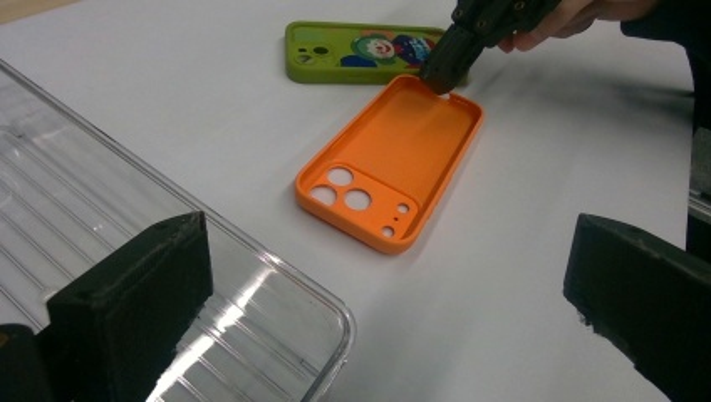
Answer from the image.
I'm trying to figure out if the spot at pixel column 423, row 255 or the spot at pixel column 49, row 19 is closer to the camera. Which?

spot at pixel column 423, row 255

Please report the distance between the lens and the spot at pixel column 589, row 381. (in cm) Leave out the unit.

17.4

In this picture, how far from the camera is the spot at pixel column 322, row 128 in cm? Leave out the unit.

25.5

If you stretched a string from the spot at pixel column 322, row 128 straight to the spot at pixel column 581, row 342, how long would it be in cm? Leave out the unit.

19.9

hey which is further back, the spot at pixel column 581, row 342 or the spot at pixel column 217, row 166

spot at pixel column 217, row 166

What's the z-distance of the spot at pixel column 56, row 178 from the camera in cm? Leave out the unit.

20.4

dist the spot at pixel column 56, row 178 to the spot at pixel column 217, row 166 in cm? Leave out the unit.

8.7

